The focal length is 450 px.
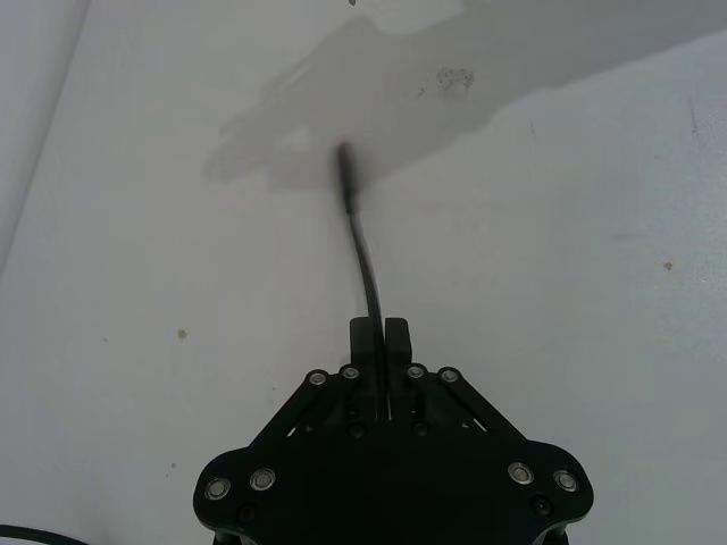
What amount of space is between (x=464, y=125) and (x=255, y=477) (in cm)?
17.3

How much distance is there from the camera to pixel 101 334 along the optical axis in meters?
0.252

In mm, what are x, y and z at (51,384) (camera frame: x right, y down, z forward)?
(-180, 64, 256)

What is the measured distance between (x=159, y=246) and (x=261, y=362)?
9.9 cm

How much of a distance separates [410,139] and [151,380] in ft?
0.587

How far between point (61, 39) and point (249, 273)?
0.996 feet

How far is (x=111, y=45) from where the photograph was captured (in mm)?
332

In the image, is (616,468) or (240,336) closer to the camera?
(616,468)

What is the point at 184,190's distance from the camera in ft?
0.845

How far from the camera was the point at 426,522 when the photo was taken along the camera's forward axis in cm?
8.9

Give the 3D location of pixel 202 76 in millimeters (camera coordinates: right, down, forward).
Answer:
(-101, -125, 281)

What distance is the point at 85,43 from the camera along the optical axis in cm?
34.6

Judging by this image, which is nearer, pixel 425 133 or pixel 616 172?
pixel 616 172

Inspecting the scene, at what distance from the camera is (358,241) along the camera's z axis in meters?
0.206

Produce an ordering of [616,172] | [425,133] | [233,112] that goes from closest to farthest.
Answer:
[616,172], [425,133], [233,112]

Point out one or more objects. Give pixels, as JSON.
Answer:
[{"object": "cable", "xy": [364, 256]}]

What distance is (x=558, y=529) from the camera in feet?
0.304

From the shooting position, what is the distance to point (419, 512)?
91mm
